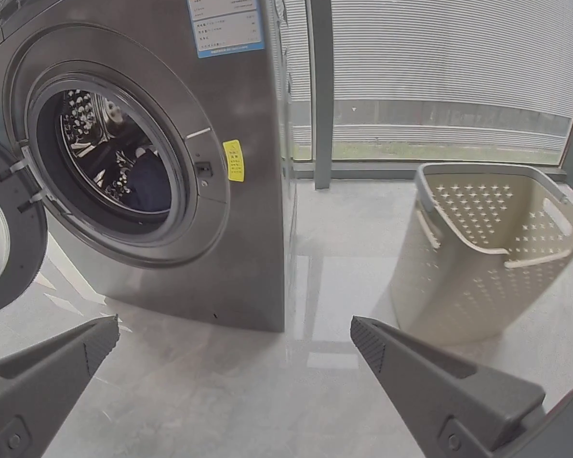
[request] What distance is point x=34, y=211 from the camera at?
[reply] It's about 33.2 cm away.
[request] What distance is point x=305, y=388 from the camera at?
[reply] It's about 51.9 cm away.
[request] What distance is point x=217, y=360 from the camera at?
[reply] It's about 55.7 cm away.
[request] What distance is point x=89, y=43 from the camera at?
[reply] It's about 17.5 cm away.
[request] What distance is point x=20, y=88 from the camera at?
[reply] It's about 20.3 cm away.
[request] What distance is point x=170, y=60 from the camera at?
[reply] It's about 19.6 cm away.
